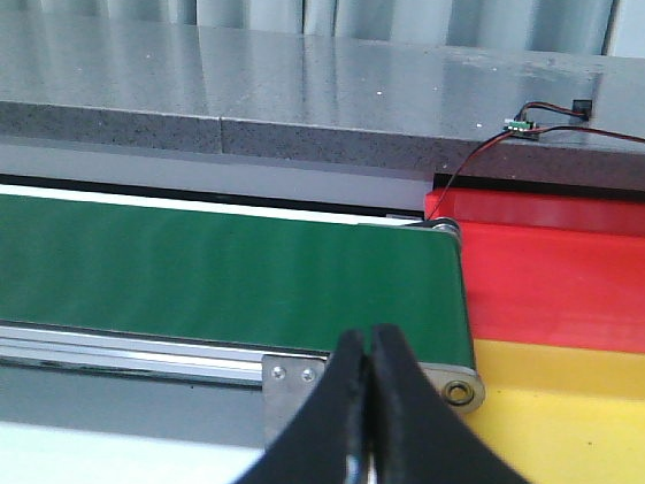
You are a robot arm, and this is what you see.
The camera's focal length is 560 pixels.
Say someone nudges the red tray at (586, 271) straight away from the middle of the picture. Would it slide left or right? Return JSON.
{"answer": "right"}
Before grasping, the arm should get the yellow tray at (599, 425) into the image centre. Should the camera yaw right or left? Return JSON.
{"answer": "right"}
